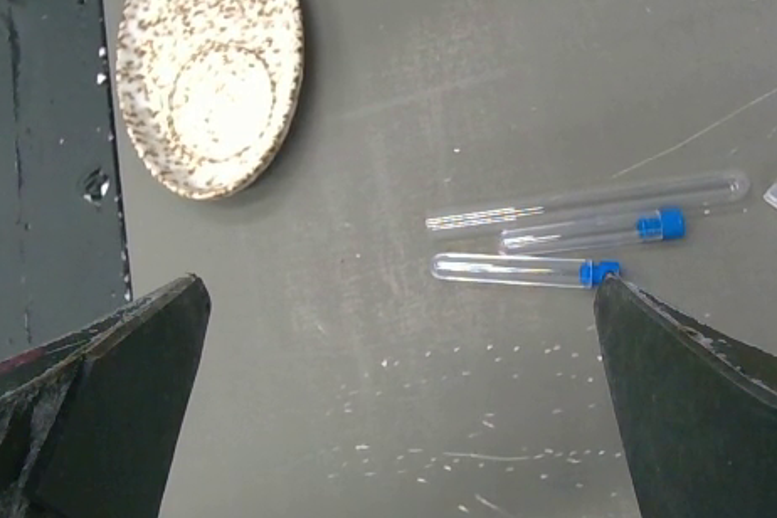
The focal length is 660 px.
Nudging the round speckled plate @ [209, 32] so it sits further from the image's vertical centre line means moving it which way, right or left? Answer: Left.
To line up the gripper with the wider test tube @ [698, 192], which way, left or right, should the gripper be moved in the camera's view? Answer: Right.
